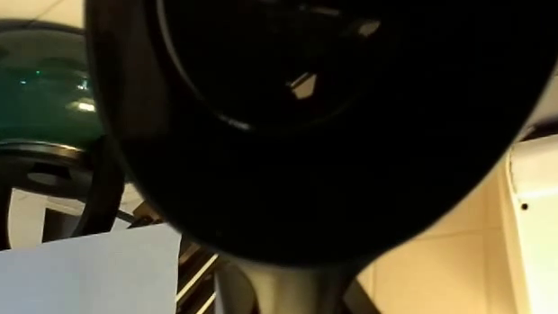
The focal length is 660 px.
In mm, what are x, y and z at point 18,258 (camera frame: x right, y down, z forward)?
(-207, 80, 496)

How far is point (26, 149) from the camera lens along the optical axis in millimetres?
552

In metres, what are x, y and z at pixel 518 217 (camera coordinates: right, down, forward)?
(0.172, 0.046, 0.514)

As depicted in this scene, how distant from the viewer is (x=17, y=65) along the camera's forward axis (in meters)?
0.50

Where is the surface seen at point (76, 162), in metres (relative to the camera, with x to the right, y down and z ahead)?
(-0.182, 0.004, 0.574)

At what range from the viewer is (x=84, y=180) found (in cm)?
60.9

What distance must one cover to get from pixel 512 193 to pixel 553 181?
29 millimetres

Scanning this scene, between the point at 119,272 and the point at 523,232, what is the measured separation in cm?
29.7

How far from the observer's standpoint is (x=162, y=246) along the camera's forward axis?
1.293 feet

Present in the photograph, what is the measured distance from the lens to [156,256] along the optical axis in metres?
0.40

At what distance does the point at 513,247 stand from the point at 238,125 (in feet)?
1.29

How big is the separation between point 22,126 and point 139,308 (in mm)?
227

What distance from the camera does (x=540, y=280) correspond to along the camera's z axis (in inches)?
20.13

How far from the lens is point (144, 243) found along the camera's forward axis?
405 millimetres

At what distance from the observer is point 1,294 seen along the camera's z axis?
0.50 m

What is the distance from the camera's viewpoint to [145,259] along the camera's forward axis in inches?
15.75
